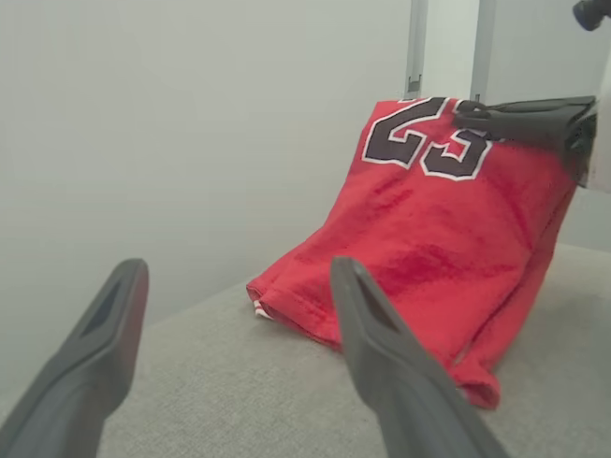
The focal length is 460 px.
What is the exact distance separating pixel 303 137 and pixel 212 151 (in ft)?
0.668

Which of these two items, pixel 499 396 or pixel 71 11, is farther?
pixel 71 11

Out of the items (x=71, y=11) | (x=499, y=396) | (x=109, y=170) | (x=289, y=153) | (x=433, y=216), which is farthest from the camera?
(x=289, y=153)

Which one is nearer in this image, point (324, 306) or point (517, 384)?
point (517, 384)

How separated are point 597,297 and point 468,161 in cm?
18.7

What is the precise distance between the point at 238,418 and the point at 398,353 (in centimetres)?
19.4

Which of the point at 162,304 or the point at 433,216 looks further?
the point at 162,304

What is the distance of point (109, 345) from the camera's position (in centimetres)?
7.3

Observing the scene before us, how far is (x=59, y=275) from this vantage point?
53.9 centimetres

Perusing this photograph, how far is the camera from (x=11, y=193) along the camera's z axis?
47.6 cm

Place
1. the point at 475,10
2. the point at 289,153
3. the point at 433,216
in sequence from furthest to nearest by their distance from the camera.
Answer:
the point at 475,10, the point at 289,153, the point at 433,216

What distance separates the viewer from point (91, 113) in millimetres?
528

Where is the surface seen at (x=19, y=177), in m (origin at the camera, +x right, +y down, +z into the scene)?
(-0.320, -0.059, 0.479)

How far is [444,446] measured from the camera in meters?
0.065

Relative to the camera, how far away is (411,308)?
307mm

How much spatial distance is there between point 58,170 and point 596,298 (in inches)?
21.84

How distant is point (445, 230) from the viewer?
1.039 feet

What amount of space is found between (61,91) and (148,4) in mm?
160

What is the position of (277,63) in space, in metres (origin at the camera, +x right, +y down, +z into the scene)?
(-0.046, -0.265, 0.739)

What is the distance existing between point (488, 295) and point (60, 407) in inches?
11.19

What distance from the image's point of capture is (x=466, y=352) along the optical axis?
0.290m

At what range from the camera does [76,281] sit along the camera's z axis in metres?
0.556

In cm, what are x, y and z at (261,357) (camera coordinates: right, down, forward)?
(-3.0, 8.7, 30.7)
